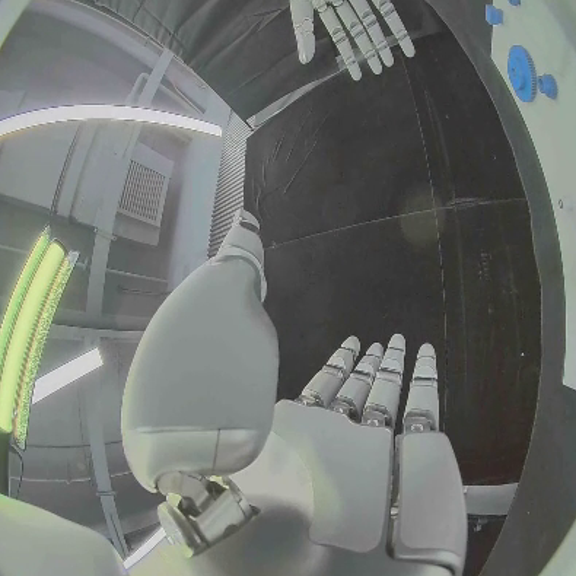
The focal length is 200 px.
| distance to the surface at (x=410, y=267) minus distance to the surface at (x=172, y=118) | -0.7 m. |
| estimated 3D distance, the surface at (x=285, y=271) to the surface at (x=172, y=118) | 1.6 m. |
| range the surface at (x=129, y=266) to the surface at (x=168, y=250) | 0.4 m. |
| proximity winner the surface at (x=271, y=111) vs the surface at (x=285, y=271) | The surface at (x=285, y=271). |
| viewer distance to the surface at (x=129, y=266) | 1.6 m. |
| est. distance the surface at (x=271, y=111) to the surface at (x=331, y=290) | 1.2 m. |
